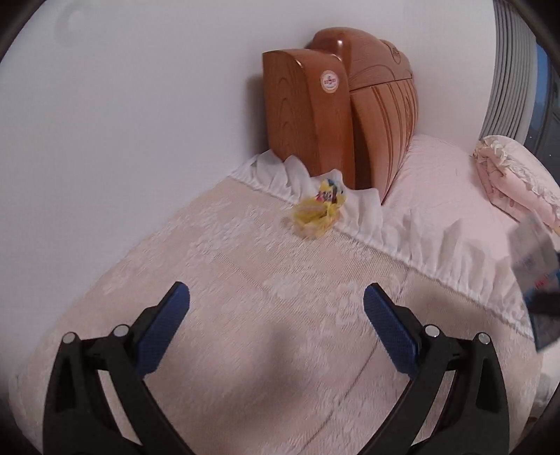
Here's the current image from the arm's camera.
At which pixel can you see a bed, and how far away, in millimeters?
Answer: (245, 280), 205mm
What's the distance from my viewpoint to the yellow wrapper?
Answer: The range from the camera to the yellow wrapper is 227mm.
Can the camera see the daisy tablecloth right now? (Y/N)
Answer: N
What depth does the camera see the point at (353, 372) at?
Answer: Seen from the camera, the point at (353, 372) lies at a depth of 135mm.
The point at (247, 271) to the point at (111, 352), how far?
Answer: A string stretched from the point at (247, 271) to the point at (111, 352) would measure 166mm.
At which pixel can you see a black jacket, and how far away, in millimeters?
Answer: There isn't a black jacket in this view.
